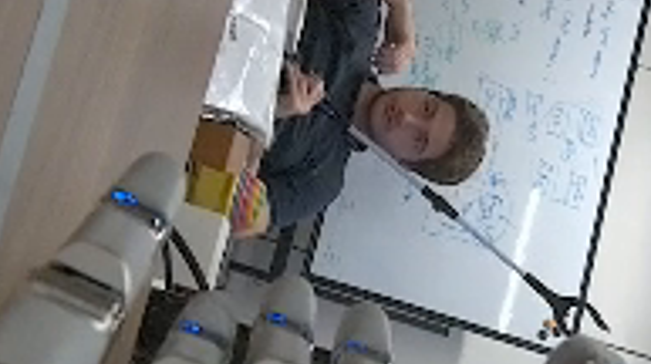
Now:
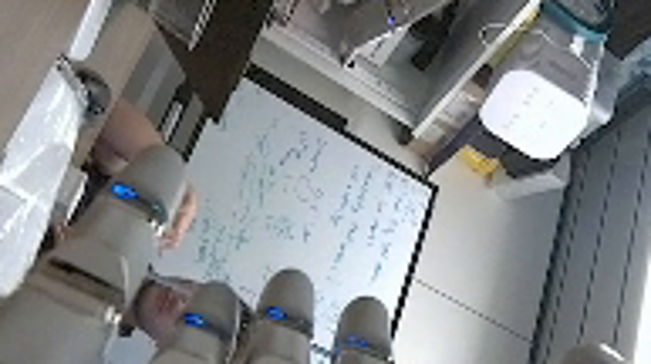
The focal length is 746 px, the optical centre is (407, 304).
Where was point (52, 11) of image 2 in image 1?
out of view
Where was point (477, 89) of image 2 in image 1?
out of view
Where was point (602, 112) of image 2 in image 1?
out of view
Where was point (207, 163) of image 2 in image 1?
out of view
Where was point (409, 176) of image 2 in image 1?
out of view
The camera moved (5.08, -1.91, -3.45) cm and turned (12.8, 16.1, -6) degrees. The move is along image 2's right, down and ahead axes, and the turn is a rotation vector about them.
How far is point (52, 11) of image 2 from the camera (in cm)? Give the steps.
Same point in image 1: out of view, so can't triangulate
Depth by eye ≈ 50.8 cm
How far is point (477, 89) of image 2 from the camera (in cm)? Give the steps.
Same point in image 1: out of view, so can't triangulate
Depth by eye ≈ 246.7 cm
